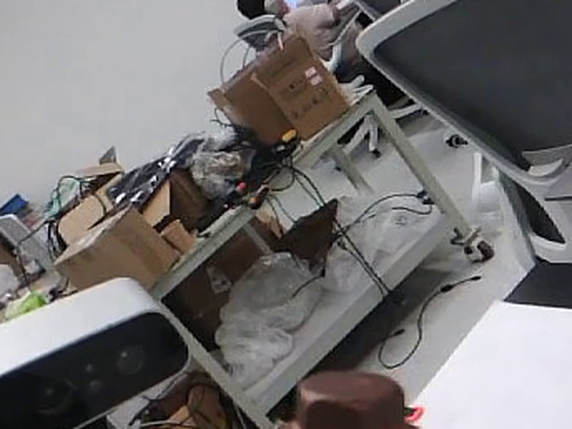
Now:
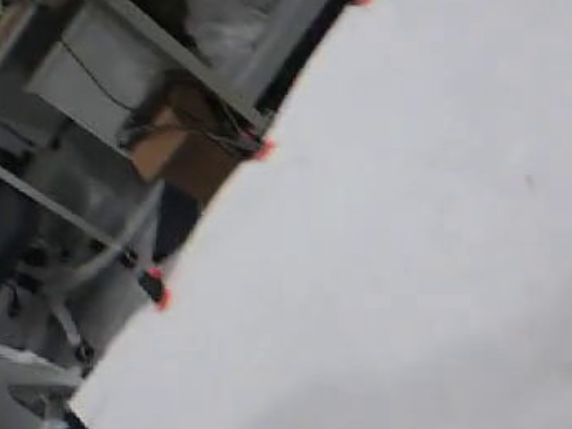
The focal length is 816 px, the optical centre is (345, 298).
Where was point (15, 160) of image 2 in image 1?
hidden
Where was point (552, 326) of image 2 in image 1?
out of view
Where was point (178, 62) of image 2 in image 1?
[202, 366]
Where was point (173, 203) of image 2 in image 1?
out of view
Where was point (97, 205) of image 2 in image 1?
out of view
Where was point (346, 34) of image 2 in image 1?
out of view
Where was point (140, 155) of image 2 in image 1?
out of view
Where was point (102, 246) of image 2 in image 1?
out of view
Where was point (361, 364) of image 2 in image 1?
out of view
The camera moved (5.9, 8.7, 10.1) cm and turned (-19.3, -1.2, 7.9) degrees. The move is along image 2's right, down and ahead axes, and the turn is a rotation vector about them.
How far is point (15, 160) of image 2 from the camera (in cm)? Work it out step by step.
In image 1: hidden, so can't triangulate
Depth: about 327.6 cm
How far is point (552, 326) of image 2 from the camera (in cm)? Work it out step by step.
In image 1: out of view, so can't triangulate
Depth: about 36.8 cm
